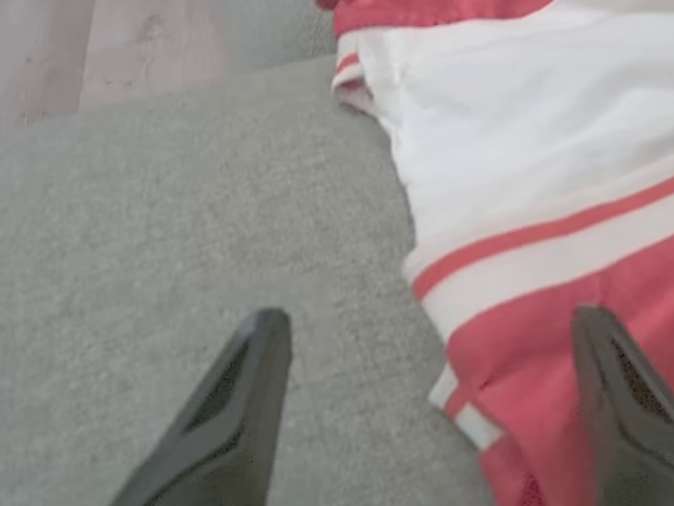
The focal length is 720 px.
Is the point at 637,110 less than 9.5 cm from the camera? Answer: nope
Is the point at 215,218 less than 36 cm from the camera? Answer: yep
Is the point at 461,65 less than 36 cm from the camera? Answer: yep
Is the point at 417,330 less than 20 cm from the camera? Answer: yep
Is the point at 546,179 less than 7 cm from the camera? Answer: nope
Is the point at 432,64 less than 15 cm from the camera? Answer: nope
